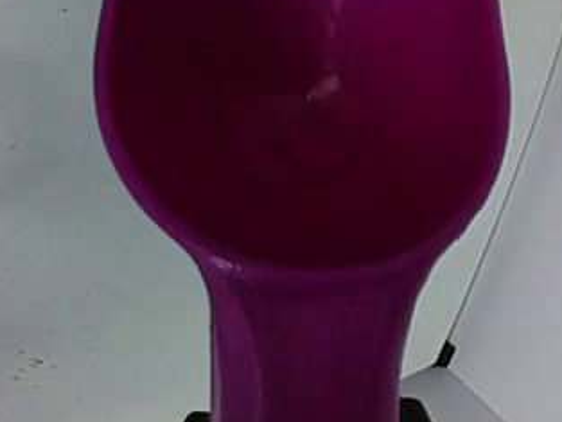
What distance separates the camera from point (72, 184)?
29.3 centimetres

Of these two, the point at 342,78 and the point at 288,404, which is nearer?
the point at 288,404

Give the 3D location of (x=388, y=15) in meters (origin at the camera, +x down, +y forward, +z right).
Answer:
(-0.035, 0.104, 0.019)

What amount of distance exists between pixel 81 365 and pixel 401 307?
1.095 ft

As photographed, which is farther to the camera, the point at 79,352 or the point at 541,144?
the point at 541,144

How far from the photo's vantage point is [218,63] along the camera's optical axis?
110 millimetres

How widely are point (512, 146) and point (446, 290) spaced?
0.15 m

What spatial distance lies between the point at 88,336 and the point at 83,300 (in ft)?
0.10

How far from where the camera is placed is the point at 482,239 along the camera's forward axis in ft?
1.81

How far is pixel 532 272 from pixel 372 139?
1.682ft

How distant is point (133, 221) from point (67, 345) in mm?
92

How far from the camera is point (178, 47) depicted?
100 mm

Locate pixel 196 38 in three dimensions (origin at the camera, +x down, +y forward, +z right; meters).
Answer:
(-0.030, 0.105, -0.015)

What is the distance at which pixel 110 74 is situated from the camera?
0.08 meters

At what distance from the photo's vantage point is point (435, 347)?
0.62 metres

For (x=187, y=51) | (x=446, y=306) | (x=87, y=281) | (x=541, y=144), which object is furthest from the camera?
(x=446, y=306)

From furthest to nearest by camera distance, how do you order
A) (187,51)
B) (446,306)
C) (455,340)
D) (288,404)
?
(455,340), (446,306), (187,51), (288,404)

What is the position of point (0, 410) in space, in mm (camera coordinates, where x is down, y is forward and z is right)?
(129, 349, -173)

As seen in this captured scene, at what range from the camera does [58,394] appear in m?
0.37

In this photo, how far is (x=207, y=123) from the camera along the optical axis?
10.5cm

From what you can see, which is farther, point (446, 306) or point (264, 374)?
point (446, 306)

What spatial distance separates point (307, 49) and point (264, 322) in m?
0.06

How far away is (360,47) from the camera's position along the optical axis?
110 millimetres
